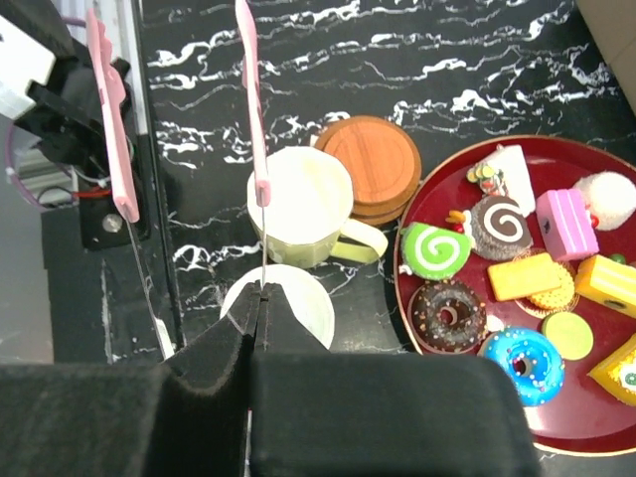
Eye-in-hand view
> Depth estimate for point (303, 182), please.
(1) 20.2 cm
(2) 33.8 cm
2
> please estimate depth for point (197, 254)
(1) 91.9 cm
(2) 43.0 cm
2
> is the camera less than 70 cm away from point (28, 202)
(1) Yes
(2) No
1
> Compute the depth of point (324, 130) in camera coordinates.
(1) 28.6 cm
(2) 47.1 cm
2
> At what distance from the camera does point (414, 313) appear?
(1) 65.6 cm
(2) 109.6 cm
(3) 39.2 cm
3
